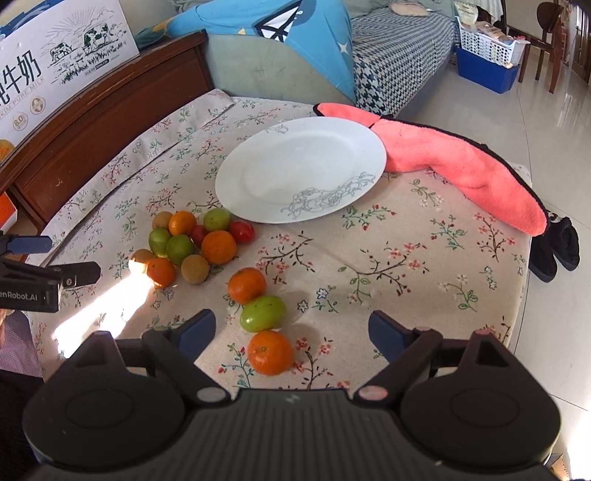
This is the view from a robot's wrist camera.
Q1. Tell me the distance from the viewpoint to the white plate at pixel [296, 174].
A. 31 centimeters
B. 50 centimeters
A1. A.

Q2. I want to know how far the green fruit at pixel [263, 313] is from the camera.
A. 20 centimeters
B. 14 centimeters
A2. A.

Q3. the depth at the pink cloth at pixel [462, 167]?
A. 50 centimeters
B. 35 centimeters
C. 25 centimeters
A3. C.

